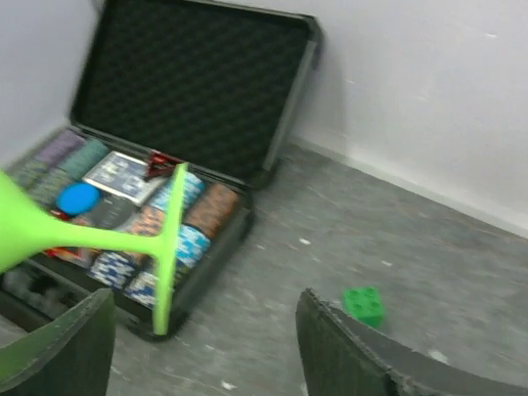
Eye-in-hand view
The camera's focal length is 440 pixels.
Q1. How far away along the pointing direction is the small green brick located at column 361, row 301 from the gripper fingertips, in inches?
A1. The small green brick located at column 361, row 301: 5.7 in.

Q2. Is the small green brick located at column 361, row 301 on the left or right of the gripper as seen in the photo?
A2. Going by the photo, right.

